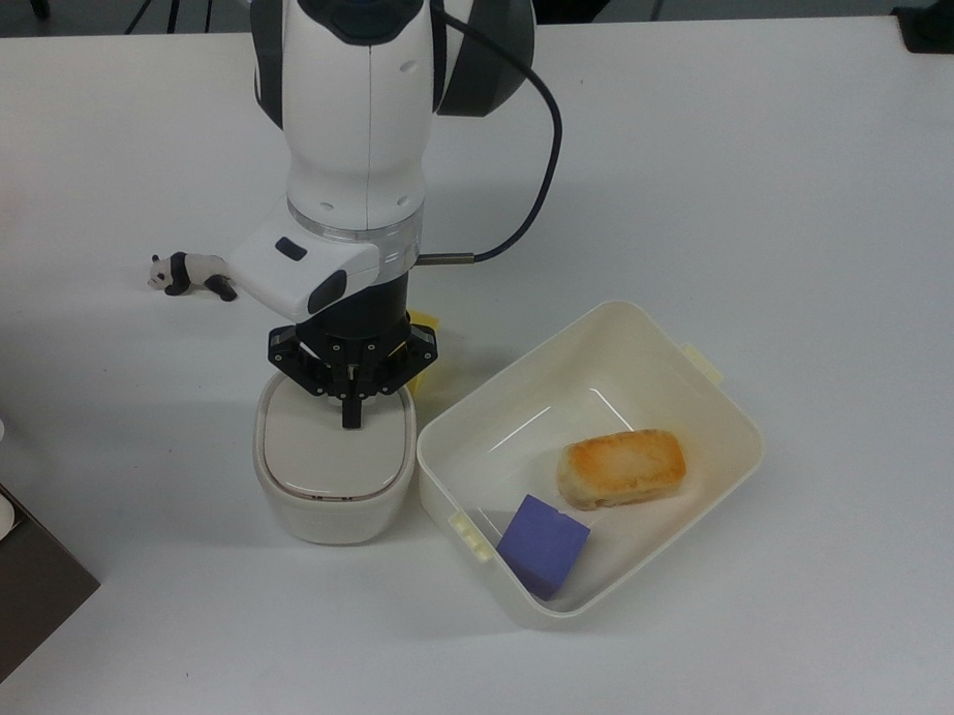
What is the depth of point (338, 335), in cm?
63.1
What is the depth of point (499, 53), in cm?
57.4
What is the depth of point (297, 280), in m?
0.552
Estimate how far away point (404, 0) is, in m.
0.484
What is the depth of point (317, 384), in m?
0.704
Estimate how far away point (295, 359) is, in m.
0.681
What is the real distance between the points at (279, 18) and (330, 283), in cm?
16.0
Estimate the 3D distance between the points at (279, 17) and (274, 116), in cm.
5.8
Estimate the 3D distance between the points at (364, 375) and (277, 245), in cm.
15.6
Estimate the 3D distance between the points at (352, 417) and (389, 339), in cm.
9.3
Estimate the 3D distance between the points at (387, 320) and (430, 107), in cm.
15.8
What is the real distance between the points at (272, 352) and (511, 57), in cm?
26.3
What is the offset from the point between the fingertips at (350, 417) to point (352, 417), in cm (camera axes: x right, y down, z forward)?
0.2, -0.1, -1.7
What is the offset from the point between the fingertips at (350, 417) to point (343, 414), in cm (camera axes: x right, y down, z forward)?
-0.5, -0.4, -2.1
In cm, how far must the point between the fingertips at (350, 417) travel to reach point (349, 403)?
2.7
